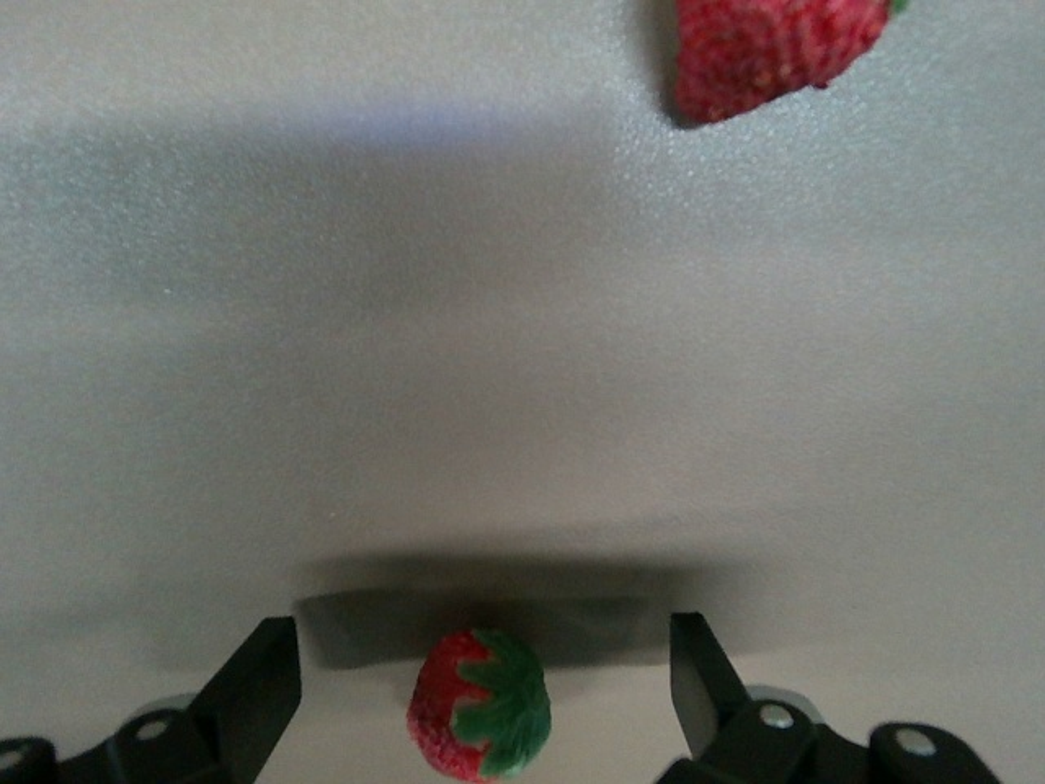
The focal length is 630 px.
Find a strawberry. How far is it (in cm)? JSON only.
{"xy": [480, 709], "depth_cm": 13.0}
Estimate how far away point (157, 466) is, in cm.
13.1
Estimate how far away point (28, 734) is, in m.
0.157
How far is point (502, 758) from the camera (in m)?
0.130
